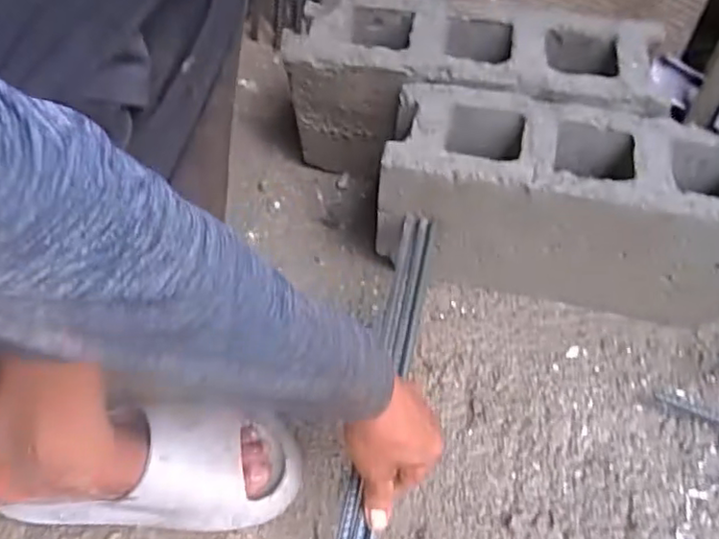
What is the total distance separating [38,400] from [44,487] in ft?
0.280

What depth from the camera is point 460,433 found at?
25.24 inches

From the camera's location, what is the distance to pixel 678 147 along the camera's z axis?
60.4 cm

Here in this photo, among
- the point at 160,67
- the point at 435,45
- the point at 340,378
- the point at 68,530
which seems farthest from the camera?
the point at 435,45

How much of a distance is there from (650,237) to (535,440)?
0.773ft

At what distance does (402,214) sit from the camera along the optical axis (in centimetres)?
64.1

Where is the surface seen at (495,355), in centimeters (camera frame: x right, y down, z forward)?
(15.3, 9.6, 68.5)

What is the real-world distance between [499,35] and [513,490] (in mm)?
482

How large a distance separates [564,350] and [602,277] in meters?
0.091

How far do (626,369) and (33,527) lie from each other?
0.619m

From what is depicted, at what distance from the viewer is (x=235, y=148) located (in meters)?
0.815

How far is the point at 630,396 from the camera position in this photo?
2.139 ft

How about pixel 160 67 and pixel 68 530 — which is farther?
pixel 68 530

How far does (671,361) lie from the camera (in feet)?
2.216

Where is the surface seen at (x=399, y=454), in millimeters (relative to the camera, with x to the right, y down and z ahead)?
(30, 137, 454)

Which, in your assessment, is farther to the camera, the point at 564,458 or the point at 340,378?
the point at 564,458

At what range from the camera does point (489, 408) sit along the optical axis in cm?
65.5

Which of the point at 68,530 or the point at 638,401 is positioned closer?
the point at 68,530

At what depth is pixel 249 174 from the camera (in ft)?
2.610

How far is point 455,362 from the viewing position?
682 mm

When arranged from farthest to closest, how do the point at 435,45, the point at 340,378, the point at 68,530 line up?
the point at 435,45 > the point at 68,530 > the point at 340,378

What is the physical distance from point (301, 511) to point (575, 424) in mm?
296

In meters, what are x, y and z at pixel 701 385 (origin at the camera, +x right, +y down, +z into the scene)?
(0.371, 0.126, 0.660)
